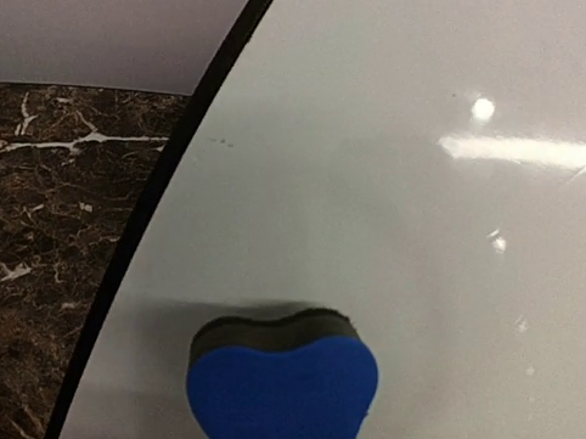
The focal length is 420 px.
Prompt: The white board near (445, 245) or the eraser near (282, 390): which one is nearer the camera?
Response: The eraser.

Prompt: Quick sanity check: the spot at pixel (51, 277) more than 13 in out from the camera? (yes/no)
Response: No.

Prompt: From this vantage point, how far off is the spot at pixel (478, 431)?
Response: 4.2 in.

